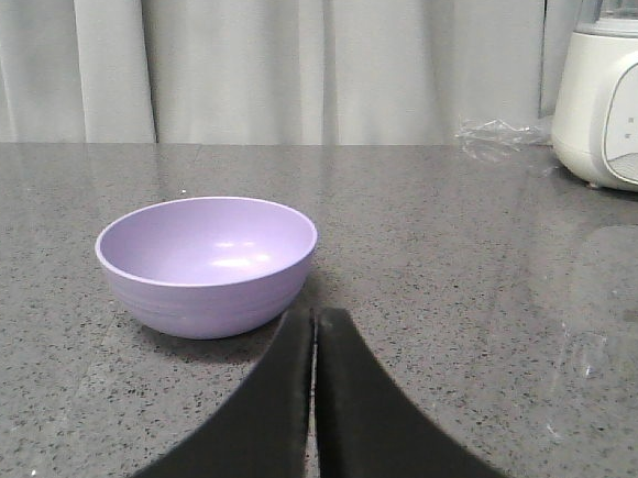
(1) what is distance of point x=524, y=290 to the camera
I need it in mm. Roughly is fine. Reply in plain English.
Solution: 409 mm from the camera.
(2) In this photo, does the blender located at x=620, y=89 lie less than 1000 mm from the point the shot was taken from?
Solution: Yes
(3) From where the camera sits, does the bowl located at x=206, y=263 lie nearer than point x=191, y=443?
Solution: No
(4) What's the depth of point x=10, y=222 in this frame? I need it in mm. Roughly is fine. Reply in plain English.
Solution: Around 503 mm.
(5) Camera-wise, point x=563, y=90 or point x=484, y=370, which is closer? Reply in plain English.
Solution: Pretty sure it's point x=484, y=370.
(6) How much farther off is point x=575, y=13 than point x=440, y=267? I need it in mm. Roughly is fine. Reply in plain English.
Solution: Point x=575, y=13 sits 280 mm further back.
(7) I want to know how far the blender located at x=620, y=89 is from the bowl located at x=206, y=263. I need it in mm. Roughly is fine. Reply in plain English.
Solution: My estimate is 444 mm.
